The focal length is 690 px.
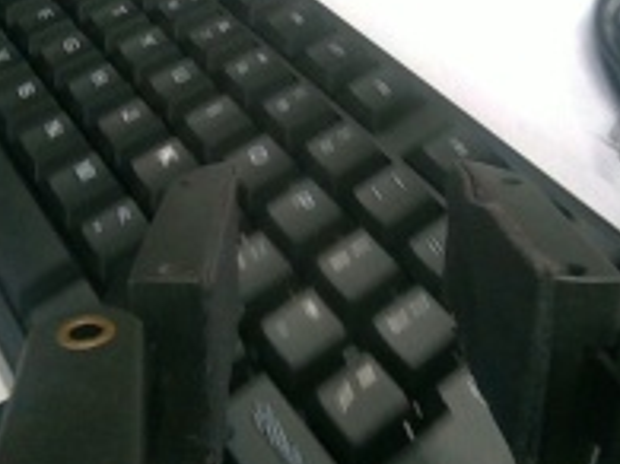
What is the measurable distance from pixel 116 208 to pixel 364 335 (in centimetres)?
6.7

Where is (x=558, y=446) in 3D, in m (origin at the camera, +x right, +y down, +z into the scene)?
(0.027, 0.024, 0.080)

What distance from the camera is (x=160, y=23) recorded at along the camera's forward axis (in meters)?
0.21

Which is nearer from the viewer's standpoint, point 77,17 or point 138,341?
point 138,341

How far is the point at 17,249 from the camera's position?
0.531 ft

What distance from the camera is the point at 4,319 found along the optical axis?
156mm

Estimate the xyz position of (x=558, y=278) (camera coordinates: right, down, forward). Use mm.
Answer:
(25, 5, 73)

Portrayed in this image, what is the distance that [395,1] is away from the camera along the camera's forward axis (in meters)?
0.24

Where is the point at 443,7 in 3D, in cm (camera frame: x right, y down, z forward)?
(4.7, -8.0, 24.2)

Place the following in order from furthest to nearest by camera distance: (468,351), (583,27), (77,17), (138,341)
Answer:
(583,27)
(77,17)
(468,351)
(138,341)

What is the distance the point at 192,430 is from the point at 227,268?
19 mm

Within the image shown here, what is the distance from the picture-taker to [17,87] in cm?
19.2

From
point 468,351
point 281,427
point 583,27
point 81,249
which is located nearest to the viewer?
point 468,351

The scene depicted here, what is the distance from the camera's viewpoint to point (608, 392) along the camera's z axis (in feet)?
0.24

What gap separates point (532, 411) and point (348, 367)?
0.07m

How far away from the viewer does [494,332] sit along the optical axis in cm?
8.6

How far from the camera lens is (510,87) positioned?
0.22 meters

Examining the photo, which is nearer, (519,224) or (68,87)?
(519,224)

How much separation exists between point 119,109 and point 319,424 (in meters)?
0.10

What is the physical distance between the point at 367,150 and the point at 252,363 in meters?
0.06

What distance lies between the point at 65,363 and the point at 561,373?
51 mm

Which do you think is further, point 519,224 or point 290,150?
point 290,150

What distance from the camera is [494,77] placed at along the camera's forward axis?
0.728 ft
